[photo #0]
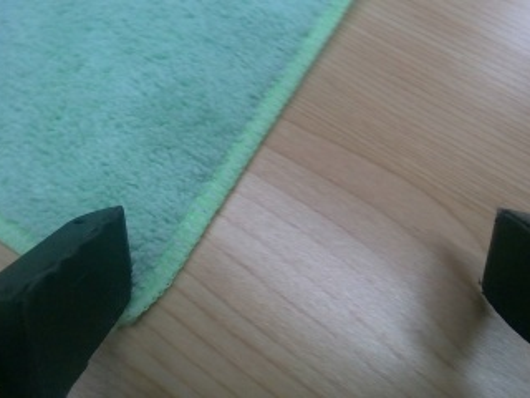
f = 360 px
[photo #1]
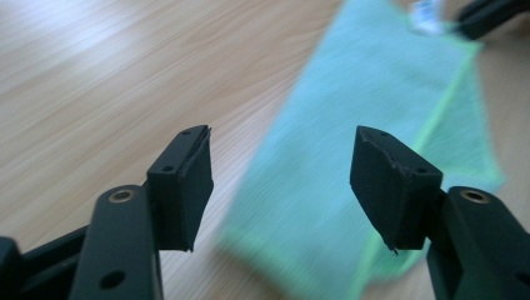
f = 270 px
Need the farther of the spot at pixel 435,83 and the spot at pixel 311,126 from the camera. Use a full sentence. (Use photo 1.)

Between the spot at pixel 435,83 and the spot at pixel 311,126, the greater distance from the camera belongs to the spot at pixel 435,83.

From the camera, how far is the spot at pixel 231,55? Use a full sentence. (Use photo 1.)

The distance between the lens and the spot at pixel 231,55 is 213 mm.

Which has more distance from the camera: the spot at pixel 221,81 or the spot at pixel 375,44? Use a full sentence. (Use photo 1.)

Comparing how far the spot at pixel 375,44 and the spot at pixel 221,81 are from the camera, the farther is the spot at pixel 375,44.

